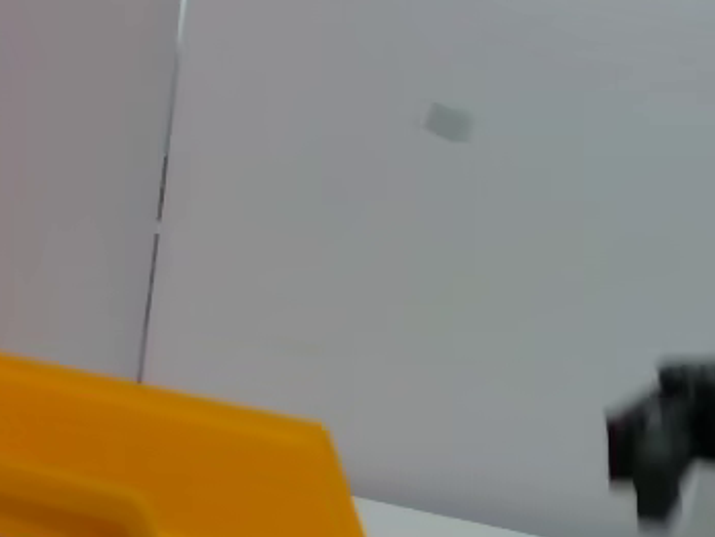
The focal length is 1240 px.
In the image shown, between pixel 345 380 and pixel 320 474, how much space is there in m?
0.36

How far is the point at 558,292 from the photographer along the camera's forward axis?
0.84 m

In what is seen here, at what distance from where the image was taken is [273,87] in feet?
2.88

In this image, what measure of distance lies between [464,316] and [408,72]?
171mm

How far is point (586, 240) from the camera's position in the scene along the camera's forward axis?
830mm

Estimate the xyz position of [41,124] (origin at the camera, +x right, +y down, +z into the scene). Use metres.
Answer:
(-0.191, -0.087, 0.779)

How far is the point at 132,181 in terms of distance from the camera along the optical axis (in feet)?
2.93

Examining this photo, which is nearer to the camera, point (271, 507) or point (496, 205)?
point (271, 507)

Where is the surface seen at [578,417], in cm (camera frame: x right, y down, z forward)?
(15.0, 10.1, 83.7)

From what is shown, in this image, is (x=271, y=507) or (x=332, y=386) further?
(x=332, y=386)

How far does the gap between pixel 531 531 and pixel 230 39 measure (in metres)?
0.40

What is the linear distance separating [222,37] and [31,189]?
18.5cm

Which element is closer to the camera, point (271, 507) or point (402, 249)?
point (271, 507)

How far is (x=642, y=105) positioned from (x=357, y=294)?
0.23m

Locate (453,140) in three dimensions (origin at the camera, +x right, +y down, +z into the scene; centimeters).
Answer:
(6.5, -8.7, 84.9)

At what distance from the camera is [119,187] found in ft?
2.93

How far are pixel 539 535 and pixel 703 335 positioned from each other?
0.562 ft

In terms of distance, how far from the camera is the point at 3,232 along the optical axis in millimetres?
754

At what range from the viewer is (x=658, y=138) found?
2.679 ft

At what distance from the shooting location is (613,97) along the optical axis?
2.699 ft

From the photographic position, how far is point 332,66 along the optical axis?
867mm
